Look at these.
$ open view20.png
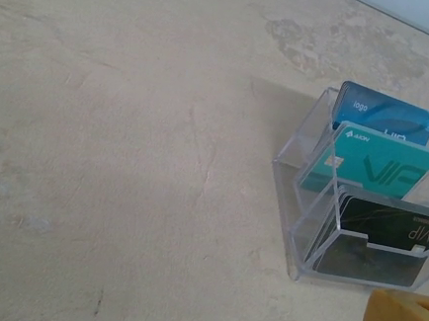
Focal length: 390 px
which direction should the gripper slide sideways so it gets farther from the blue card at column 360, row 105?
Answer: Left
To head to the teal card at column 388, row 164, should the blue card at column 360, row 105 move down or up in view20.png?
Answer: Down
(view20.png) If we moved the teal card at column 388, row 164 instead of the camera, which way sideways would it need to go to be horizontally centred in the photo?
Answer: Left
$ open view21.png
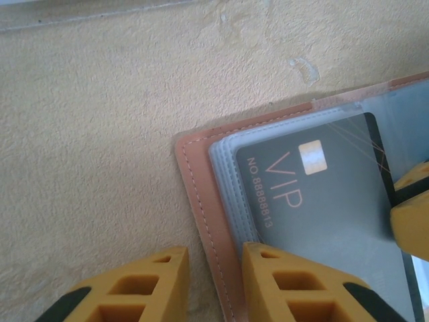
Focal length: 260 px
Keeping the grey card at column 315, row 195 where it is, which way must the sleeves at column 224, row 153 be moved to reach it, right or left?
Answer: Right
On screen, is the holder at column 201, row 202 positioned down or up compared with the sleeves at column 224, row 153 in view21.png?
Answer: Down
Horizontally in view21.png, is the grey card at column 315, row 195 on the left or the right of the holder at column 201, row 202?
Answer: Right
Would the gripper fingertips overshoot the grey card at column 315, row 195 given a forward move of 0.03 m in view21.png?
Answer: Yes
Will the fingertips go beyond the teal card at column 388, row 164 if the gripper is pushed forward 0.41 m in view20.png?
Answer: Yes
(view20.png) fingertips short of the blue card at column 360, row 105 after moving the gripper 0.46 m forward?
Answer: No
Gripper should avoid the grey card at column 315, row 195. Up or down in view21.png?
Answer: Down
